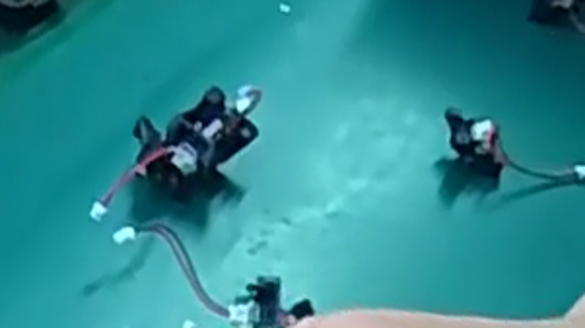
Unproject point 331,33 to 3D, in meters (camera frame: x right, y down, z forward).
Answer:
(0.016, -0.053, 0.497)

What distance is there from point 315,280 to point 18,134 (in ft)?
0.408

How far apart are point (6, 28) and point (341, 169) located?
15.0cm

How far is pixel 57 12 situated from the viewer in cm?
50.6

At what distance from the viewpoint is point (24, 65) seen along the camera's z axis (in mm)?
467

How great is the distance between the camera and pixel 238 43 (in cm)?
49.1

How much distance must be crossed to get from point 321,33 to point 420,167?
0.082m

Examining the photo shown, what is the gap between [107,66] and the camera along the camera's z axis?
47.0 centimetres

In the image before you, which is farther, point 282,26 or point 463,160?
point 282,26

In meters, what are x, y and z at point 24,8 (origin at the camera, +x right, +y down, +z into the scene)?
(-0.108, -0.063, 0.486)

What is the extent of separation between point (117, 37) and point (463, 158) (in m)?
0.148

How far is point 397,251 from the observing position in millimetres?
416

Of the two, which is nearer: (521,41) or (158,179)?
(158,179)

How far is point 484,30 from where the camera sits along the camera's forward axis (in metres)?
0.515

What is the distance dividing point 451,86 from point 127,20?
0.137 m

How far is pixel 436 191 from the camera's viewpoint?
43.9 centimetres

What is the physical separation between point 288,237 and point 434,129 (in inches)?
3.13

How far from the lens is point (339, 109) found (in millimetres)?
464

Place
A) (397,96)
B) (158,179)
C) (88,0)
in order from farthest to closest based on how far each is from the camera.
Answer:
(88,0) → (397,96) → (158,179)

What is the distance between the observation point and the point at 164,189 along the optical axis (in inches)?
16.09

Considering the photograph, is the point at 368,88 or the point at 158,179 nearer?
the point at 158,179

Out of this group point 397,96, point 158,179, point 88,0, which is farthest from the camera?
point 88,0

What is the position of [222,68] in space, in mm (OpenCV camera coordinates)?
(-27, -37, 479)
